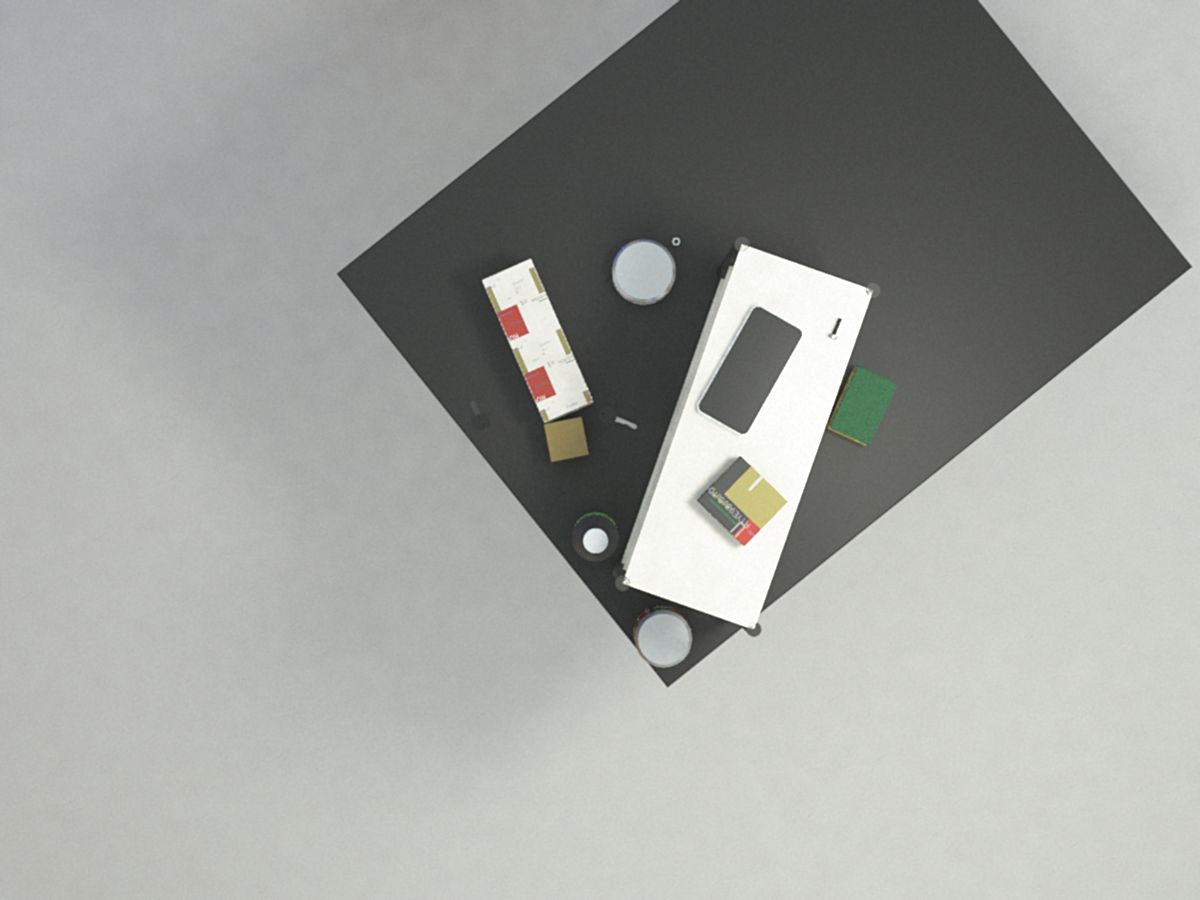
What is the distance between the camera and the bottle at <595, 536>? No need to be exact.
2.2 meters
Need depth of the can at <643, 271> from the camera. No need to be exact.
2.4 meters
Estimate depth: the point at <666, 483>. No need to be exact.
2.1 meters
